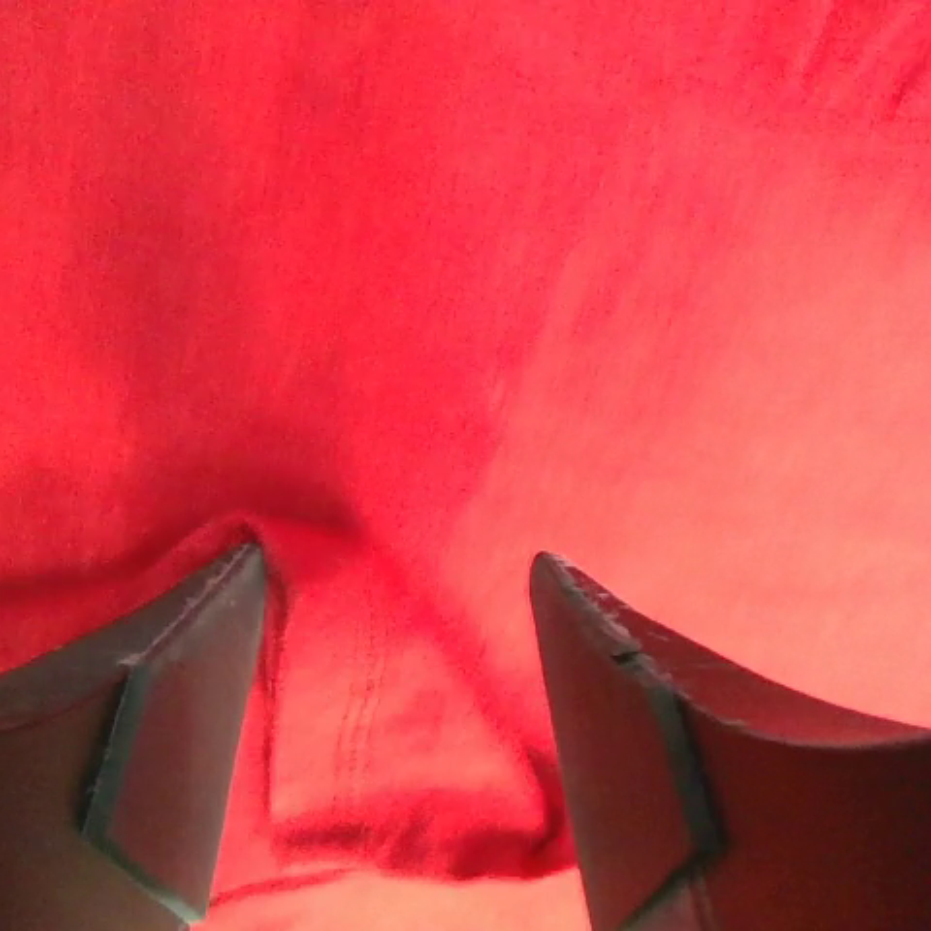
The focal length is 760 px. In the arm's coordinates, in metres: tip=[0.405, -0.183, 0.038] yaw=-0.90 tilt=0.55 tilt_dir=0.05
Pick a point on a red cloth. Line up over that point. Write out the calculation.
Red cloth: pixel (427, 291)
Going straight down, the gripper lands at: (365, 521)
Gap right in the image ≈ 0.013 m
Gap up in the image ≈ 0.050 m
Image right, in the arm's axes = (cos(yaw), sin(yaw)) = (cos(-0.90), sin(-0.90)) = (0.622, -0.783)
Image up, in the arm's axes = (-sin(yaw), cos(yaw)) = (0.783, 0.622)
Move = gap right × image right + gap up × image up = 0.013 × (0.622, -0.783) + 0.050 × (0.783, 0.622) = (0.047, 0.021) m
Target = tip + move = (0.405, -0.183) + (0.047, 0.021) = (0.452, -0.162) m
Length of the move = √(0.047² + 0.021²) = 0.051 m
Already lined up (within 0.02 m)? 0.051 ≥ 0.02, so no
